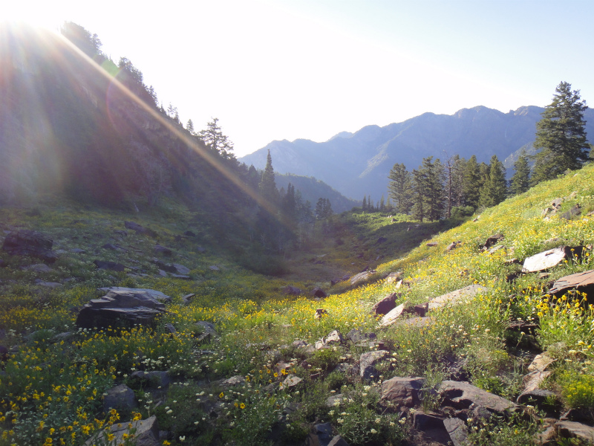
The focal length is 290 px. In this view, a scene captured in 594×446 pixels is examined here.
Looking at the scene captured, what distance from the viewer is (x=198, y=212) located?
158 feet

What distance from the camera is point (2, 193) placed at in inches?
1030

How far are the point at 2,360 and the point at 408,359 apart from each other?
8310mm

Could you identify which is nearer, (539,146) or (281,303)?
(281,303)

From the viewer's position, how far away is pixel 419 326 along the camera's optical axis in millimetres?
6230

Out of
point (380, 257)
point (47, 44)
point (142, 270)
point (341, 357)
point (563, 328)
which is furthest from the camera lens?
point (47, 44)

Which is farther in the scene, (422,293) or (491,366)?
(422,293)

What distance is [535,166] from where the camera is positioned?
1831 inches

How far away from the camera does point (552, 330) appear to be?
4.57 m

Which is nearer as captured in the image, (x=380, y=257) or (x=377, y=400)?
(x=377, y=400)

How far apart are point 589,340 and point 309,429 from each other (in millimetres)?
4277

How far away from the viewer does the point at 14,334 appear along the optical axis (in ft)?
24.9

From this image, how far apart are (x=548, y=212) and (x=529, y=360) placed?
1061cm

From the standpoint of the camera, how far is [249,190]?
217 feet

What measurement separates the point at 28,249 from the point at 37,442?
50.7 ft

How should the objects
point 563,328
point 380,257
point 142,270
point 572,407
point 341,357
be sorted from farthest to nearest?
point 380,257 > point 142,270 > point 341,357 > point 563,328 > point 572,407

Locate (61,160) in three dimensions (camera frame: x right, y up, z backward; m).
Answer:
(-29.62, 7.91, -36.03)

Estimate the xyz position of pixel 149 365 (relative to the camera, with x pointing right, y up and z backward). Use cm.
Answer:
(-327, -315, -634)

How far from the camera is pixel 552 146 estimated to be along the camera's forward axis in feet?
118

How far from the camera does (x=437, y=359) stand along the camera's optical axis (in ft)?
17.1

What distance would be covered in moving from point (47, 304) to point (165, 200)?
41.0m

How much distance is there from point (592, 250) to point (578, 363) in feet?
12.2

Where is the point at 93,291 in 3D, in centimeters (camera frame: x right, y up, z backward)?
(-891, -298, -1254)
